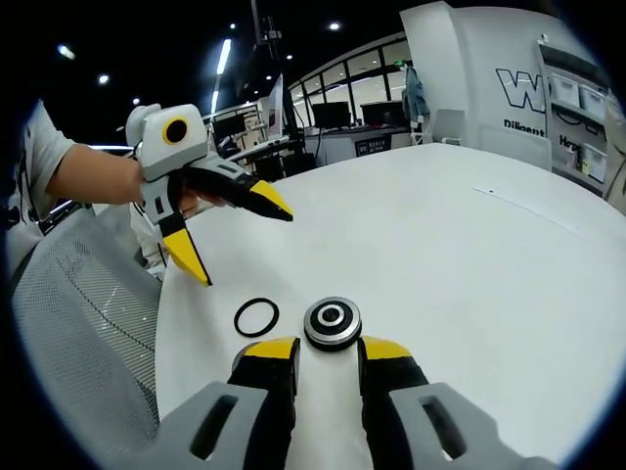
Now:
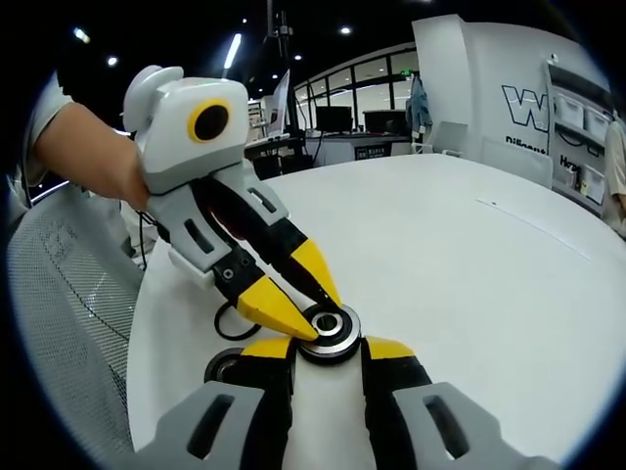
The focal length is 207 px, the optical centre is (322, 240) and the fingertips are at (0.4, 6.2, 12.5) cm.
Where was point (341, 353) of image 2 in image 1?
[344, 341]
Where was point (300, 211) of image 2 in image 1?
[303, 211]
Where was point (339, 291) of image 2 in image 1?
[341, 286]
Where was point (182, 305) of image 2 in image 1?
[204, 309]
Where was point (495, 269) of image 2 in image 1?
[490, 258]
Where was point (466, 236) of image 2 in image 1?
[462, 227]
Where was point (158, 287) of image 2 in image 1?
[179, 293]
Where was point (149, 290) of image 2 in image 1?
[170, 296]
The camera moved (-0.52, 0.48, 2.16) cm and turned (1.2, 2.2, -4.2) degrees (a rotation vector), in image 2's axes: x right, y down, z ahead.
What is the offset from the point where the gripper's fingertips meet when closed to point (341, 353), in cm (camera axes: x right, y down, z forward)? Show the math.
Match in image 1: (344, 341)
Lens distortion: large, but it mostly cancels out here
Without the rotation = (344, 341) rotated by (-1.2, -2.2, 4.2) degrees = (329, 347)
Disparity in x = 329 − 341 = -12 px
Pixels from centre = 329 − 322 = 7 px
Depth = (focal length × move right − pixels from centre × move ahead) ÷ disparity = (207 × (-0.52) − 7 × 2.16) ÷ (-12) = (-107.64 − 15.12) ÷ (-12) = -122.76 ÷ (-12) = 10.2 cm
Right of the camera ≈ 1.1 cm
Down from the camera ≈ 6.3 cm
From the fingertips = (right, down, depth) − fingertips = (1.1, 6.3, 10.2) − (0.4, 6.2, 12.5) = (0.7, 0.1, -2.3) cm
Between the fingers? yes
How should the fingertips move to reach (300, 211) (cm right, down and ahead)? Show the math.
Match in image 1: (303, 211)
Lens distortion: small
Without the rotation = (303, 211) rotated by (-1.2, -2.2, 4.2) degrees = (297, 214)
Disparity in x = 297 − 300 = -3 px, too small to triangulate
Depth ≈ 33.1 cm
Right of the camera = (x − centre x) × depth ÷ focal length = (300 − 322) × 33.1 ÷ 207 = -3.5 cm
Down from the camera = (y − centre y) × depth ÷ focal length = (211 − 240) × 33.1 ÷ 207 = -4.6 cm
From the fingertips = (right, down, depth) − fingertips = (-3.5, -4.6, 33.1) − (0.4, 6.2, 12.5) = (-3.9, -10.8, 20.6) cm
Between the fingers? no
